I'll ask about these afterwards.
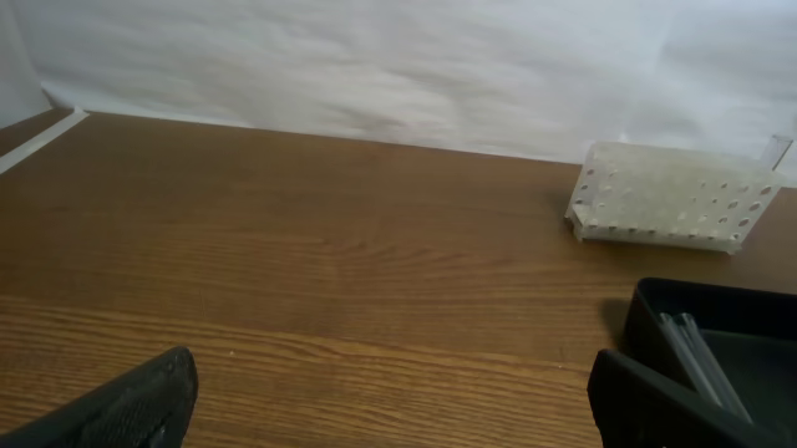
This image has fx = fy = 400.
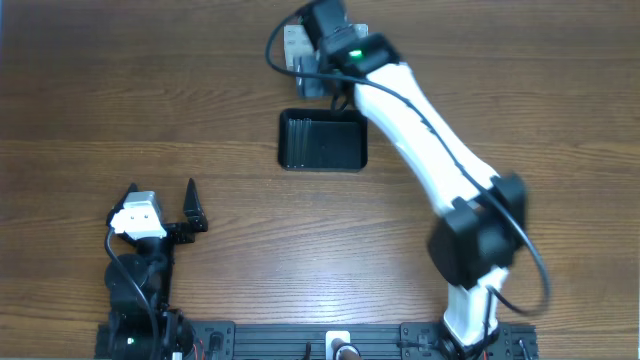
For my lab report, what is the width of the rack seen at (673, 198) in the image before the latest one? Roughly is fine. 10 centimeters
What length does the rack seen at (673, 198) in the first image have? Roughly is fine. 20 centimeters
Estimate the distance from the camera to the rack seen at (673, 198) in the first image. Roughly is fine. 43 centimeters
